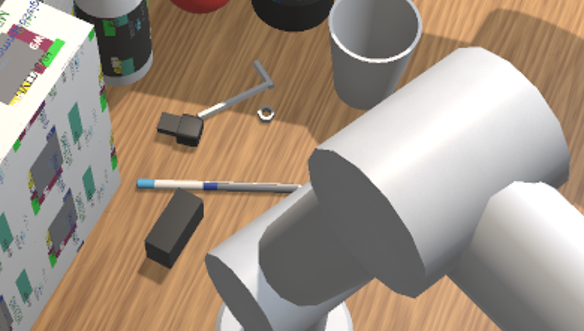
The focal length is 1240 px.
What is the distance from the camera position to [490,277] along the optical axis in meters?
0.535

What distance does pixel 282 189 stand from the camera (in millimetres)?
1025

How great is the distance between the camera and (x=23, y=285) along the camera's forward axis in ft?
2.975

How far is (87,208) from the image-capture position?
974 millimetres

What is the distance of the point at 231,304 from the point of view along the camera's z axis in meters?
0.841

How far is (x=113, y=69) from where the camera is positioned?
1049 millimetres

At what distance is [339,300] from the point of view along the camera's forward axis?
81.7 cm
